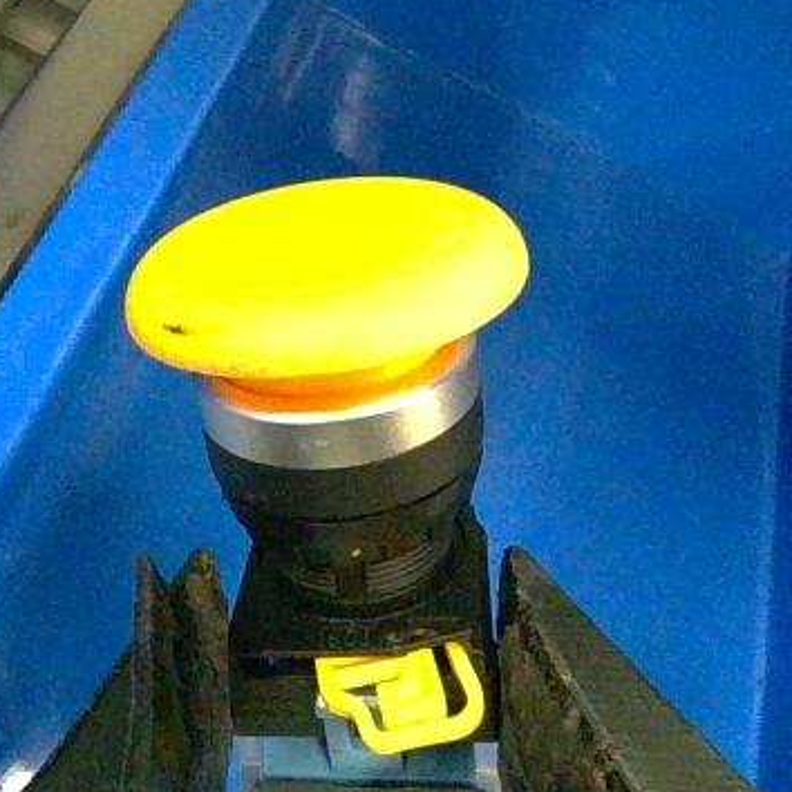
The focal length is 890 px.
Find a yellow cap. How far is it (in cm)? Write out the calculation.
Position in the image: (338, 280)
Edges: (129, 318), (525, 249)
Size in pixels = √((525 − 129)² + (318 − 249)²) = 402 px
Actual size ≈ 3.7 cm
Distance = focal length × actual size / size in pixels = 890 × 3.7 / 402 = 8.2 cm
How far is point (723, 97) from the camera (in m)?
0.444
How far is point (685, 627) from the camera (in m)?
0.382
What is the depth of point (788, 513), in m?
0.421
